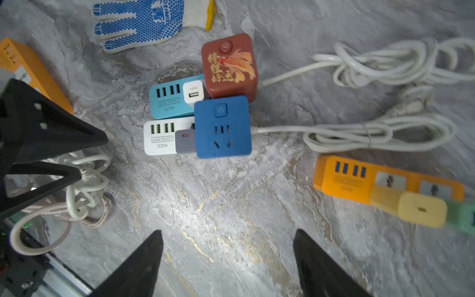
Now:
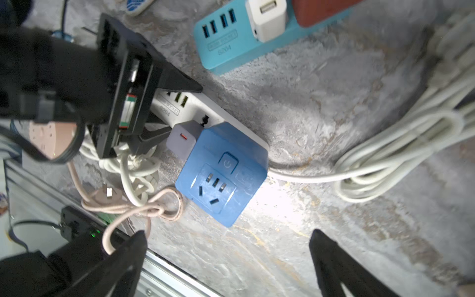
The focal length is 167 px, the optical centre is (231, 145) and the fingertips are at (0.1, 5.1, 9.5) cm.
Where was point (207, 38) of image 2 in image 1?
[159, 97]
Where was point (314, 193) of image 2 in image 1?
[216, 220]
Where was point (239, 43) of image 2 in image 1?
[180, 107]
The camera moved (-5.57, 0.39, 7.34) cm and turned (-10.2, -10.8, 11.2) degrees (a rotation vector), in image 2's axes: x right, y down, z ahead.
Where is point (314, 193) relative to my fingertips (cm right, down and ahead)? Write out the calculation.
Same point in image 1: (216, 220)
Lens distortion: small
With the camera's turn undone = (216, 220) rotated by (10.2, 10.8, -11.2) degrees = (259, 186)
Parallax in x = 259 − 314 = -55 px
Pixels from centre = 259 − 231 = 28 px
Depth = (focal length × move right − pixels from centre × move ahead) ÷ parallax = (167 × (-5.57) − 28 × 7.34) ÷ (-55) = (-930.19 − 205.52) ÷ (-55) = -1135.71 ÷ (-55) = 20.6 cm
Right of the camera ≈ 10.3 cm
Down from the camera ≈ 5.6 cm
From the fingertips = (right, down, depth) − fingertips = (10.3, 5.6, 20.6) − (0.1, 5.1, 9.5) = (10.2, 0.5, 11.1) cm
Between the fingers? no
